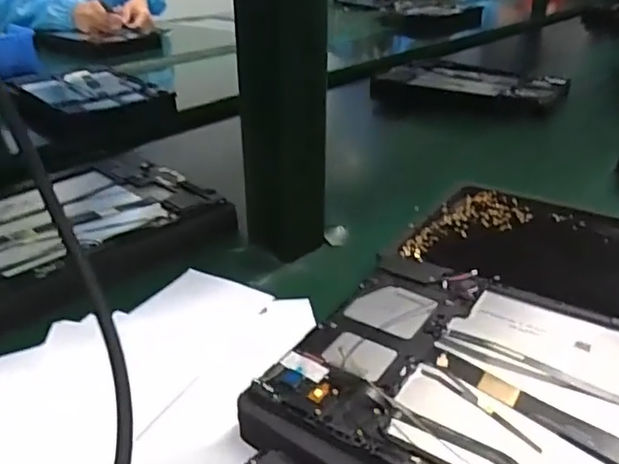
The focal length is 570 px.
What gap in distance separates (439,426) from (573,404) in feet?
0.21

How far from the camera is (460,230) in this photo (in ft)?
1.37

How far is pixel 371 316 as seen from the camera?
1.025 feet

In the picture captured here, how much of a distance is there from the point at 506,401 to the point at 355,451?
0.252 feet

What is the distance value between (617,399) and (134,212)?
347mm

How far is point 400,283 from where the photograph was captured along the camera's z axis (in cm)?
33.9

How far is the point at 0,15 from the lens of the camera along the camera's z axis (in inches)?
44.53

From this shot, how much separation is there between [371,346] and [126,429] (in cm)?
13.6

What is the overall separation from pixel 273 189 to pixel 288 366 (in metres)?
0.14

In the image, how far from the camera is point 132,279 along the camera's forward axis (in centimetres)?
37.7

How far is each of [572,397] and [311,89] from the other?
22.0 cm

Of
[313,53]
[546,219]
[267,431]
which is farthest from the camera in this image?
[546,219]

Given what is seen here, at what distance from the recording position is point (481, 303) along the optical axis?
1.056 feet

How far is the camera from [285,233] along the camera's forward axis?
0.39 m

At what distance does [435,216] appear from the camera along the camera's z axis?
0.43 m

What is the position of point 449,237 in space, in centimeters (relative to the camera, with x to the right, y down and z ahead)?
(10.1, 0.4, 41.1)

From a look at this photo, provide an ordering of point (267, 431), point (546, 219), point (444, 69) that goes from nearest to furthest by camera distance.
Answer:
1. point (267, 431)
2. point (546, 219)
3. point (444, 69)

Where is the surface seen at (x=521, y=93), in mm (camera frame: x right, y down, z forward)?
(270, -176, 722)

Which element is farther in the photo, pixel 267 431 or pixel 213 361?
pixel 213 361

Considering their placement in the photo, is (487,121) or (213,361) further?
(487,121)

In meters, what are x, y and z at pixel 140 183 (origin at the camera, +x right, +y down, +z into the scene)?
(-0.147, -0.043, 0.495)

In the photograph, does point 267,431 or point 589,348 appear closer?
point 267,431

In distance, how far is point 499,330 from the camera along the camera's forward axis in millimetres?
301
